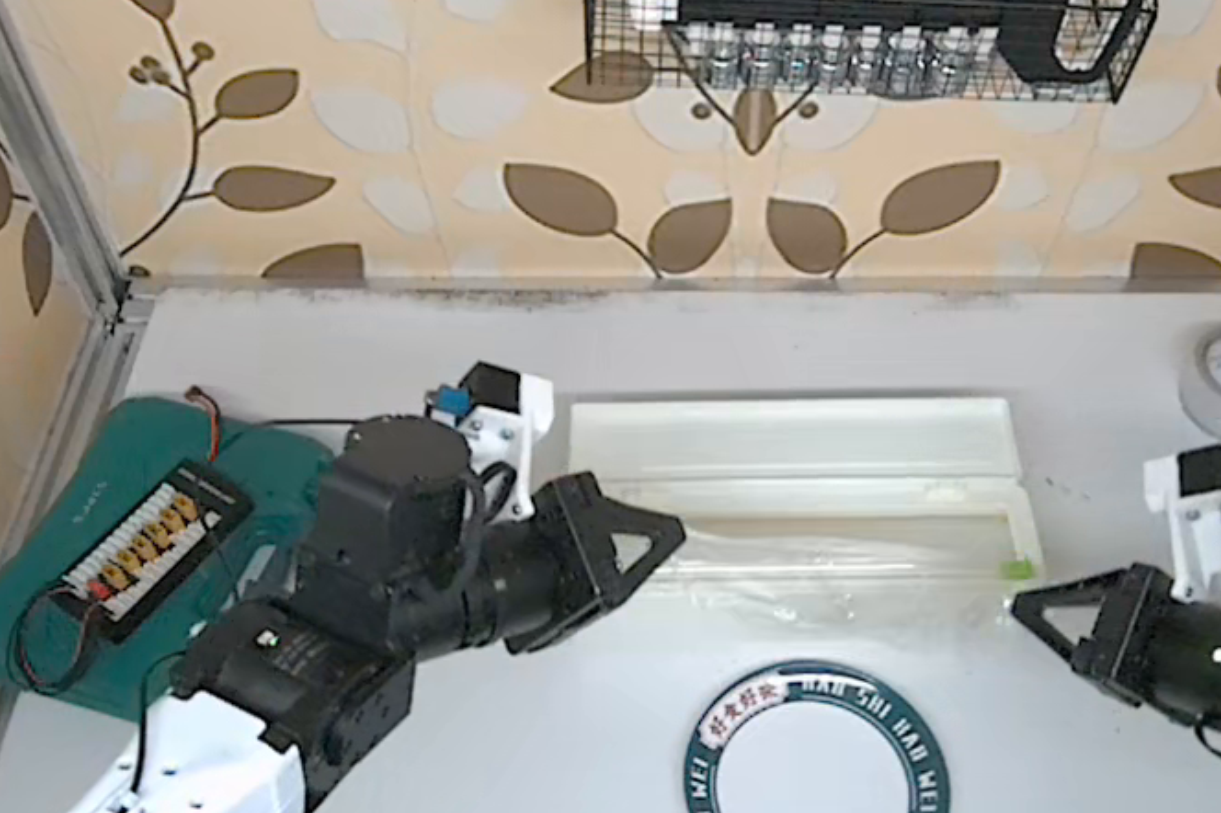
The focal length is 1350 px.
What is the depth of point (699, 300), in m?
1.24
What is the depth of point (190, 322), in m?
1.22
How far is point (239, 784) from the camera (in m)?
0.52
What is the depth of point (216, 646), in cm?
56.9
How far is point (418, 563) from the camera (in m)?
0.61
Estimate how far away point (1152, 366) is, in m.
1.18
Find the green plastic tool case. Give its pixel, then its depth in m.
(21, 629), 0.937 m
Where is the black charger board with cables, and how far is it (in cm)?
(127, 572), 96.2 cm
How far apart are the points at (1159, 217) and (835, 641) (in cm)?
60.5
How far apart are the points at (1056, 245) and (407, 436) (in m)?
0.81
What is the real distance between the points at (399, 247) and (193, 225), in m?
0.18
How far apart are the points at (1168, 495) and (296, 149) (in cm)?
75.9
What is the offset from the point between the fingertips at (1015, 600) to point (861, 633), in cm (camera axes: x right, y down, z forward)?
-8.8, 2.3, 2.1
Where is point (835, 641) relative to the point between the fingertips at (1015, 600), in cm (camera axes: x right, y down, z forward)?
-10.4, 2.6, 1.5
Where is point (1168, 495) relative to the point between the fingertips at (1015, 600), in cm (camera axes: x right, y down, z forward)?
7.0, -6.5, -5.4
